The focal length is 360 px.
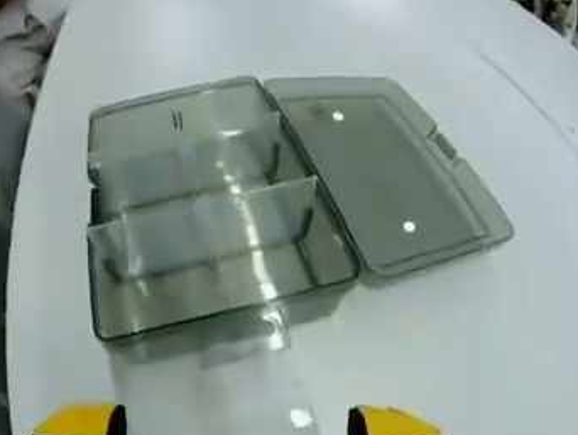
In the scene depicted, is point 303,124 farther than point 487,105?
No

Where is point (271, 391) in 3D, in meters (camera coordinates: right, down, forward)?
(-0.007, 0.083, 0.156)

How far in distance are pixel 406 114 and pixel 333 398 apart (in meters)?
0.202

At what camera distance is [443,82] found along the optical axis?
0.347m

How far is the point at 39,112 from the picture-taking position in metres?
0.275

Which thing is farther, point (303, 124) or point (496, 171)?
point (496, 171)

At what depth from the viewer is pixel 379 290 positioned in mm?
194

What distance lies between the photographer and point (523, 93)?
0.372 metres

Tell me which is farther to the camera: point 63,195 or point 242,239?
point 63,195

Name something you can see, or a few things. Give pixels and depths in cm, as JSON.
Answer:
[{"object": "loose divider", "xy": [262, 413], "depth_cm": 14.9}]

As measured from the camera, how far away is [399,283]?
0.650 ft

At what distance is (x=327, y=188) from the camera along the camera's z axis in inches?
6.97

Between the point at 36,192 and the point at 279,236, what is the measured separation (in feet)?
0.601

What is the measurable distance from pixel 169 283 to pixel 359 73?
27.0 cm

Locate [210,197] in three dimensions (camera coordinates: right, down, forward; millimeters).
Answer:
(-49, -13, 221)

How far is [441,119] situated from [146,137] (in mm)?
253

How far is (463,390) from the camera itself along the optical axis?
0.162m

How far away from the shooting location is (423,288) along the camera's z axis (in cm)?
19.7
